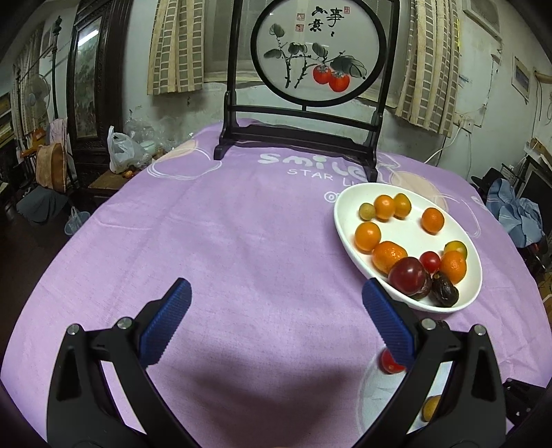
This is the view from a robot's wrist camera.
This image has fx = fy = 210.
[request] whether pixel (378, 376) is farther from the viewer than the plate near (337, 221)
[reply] no
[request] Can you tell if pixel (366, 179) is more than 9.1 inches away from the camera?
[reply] yes
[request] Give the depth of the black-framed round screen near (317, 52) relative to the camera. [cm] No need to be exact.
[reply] 33
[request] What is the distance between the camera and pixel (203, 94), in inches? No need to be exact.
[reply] 39
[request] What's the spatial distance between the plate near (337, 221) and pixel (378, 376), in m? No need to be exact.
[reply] 0.18
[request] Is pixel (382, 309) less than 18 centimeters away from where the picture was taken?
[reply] yes
